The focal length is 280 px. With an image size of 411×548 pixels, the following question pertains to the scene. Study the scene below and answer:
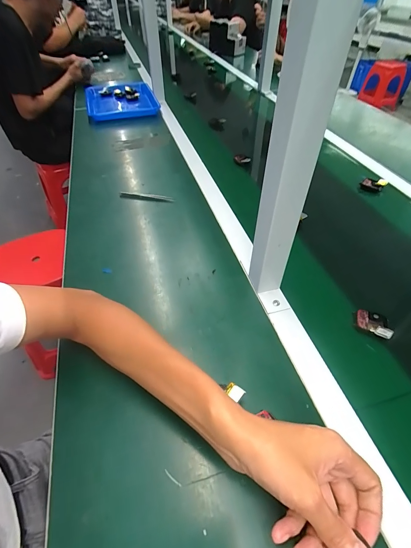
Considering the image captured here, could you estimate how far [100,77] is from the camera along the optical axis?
4.068 feet

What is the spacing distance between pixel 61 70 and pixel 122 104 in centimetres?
53.8

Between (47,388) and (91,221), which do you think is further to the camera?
(47,388)

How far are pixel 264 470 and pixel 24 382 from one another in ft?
3.72

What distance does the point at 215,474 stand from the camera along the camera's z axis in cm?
29.5

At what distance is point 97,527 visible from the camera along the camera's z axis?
268 millimetres

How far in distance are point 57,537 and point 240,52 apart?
1.97m

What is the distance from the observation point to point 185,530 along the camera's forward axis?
268 mm

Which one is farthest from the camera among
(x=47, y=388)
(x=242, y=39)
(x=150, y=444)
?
(x=242, y=39)

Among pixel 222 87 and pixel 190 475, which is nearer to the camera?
pixel 190 475

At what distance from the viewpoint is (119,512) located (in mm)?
275

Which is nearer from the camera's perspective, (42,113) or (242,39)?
(42,113)

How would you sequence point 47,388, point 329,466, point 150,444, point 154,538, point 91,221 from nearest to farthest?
1. point 329,466
2. point 154,538
3. point 150,444
4. point 91,221
5. point 47,388

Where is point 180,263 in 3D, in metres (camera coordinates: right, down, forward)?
(-0.044, -0.018, 0.504)

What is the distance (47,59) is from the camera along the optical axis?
1286 millimetres

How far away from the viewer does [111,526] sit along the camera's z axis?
0.27 metres

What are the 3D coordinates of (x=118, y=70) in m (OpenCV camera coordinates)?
(-0.401, -0.933, 1.303)

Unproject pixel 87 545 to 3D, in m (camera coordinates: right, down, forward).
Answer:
(-0.109, 0.250, 0.262)

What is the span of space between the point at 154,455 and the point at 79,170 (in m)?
0.66

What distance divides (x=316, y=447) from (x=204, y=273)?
30.5cm

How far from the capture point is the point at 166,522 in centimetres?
27.2

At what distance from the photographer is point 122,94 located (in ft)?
3.55

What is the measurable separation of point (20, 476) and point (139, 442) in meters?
0.28
